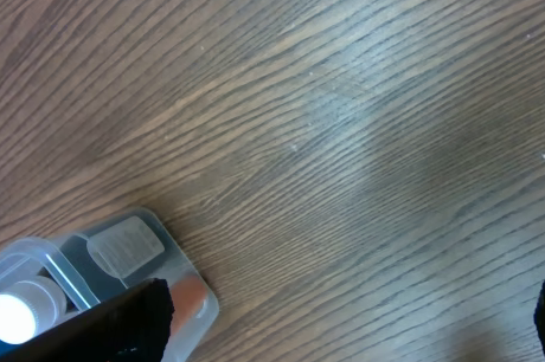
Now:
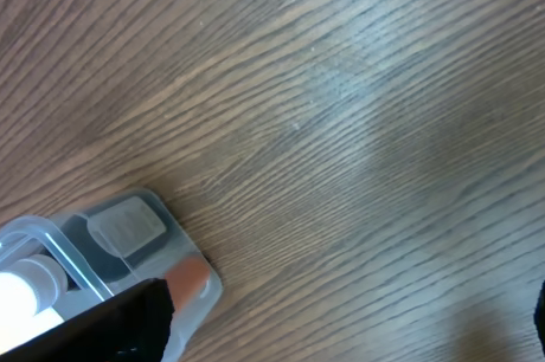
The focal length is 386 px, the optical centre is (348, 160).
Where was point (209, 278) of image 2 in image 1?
[206, 298]
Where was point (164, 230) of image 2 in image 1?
[162, 250]
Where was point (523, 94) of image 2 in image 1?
[515, 118]
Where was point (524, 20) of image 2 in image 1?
[515, 47]
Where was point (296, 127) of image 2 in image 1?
[294, 149]
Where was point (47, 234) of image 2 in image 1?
[47, 255]
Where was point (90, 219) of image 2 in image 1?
[90, 239]
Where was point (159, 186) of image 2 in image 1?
[158, 206]
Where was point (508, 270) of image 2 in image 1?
[504, 290]
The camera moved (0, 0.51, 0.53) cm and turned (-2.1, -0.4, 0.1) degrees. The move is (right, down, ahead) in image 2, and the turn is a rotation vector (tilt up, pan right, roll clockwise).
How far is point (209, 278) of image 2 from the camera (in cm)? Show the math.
Same point in image 1: (206, 298)
Lens distortion: small
With the camera's turn undone = (206, 298) rotated by (2.1, 0.4, -0.1) degrees = (211, 282)
Parallax in y = 282 - 278 = 4 px, too small to triangulate
Estimated depth: about 30.5 cm
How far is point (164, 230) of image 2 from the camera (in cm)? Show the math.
Same point in image 1: (162, 250)
Lens distortion: small
With the camera's turn undone = (162, 250) rotated by (2.1, 0.4, -0.1) degrees = (167, 235)
Parallax in y = 235 - 230 = 5 px, too small to triangulate
Estimated depth: about 29.4 cm
